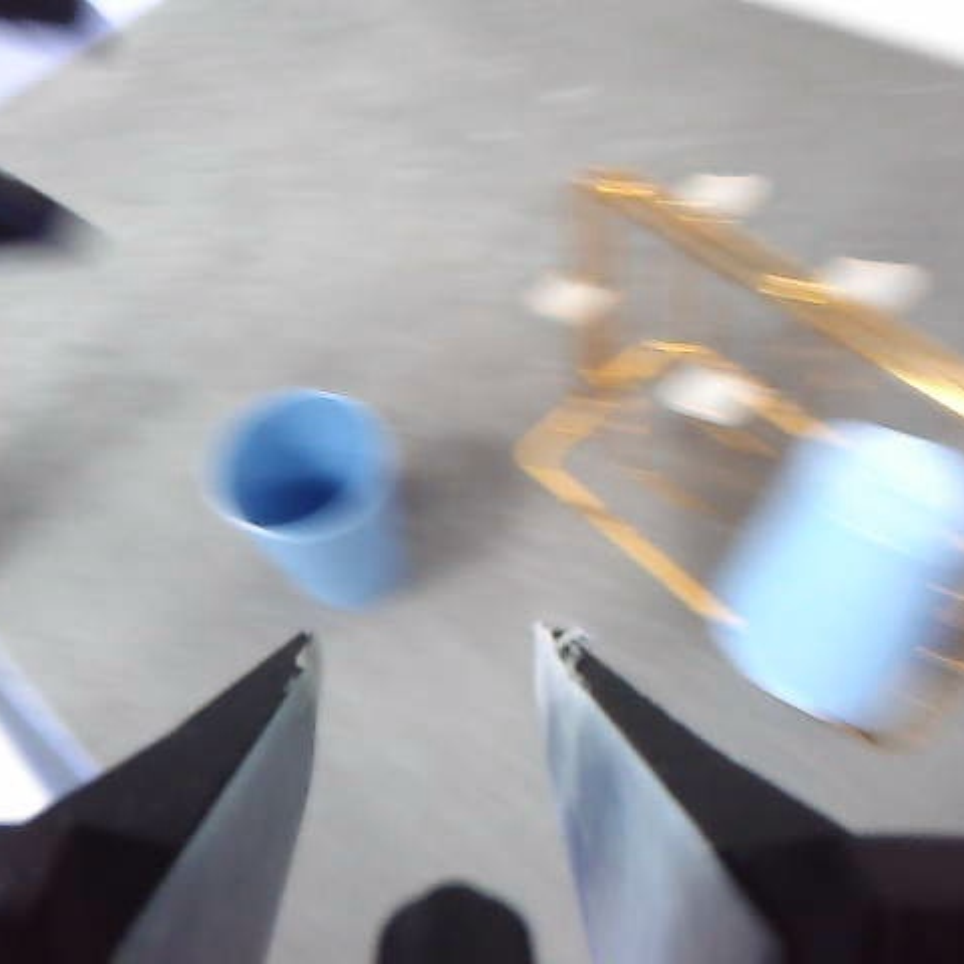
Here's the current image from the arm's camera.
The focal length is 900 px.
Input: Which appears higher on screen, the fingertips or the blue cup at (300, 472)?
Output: In the picture, the blue cup at (300, 472) appears higher than the fingertips.
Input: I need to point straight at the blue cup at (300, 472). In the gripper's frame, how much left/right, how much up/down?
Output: Go 7.7 centimeters left and 10.2 centimeters down.
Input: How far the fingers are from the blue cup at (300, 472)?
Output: Distance is 36.7 centimeters.
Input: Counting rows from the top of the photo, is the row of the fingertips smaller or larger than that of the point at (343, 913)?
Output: The row number is smaller for the fingertips.
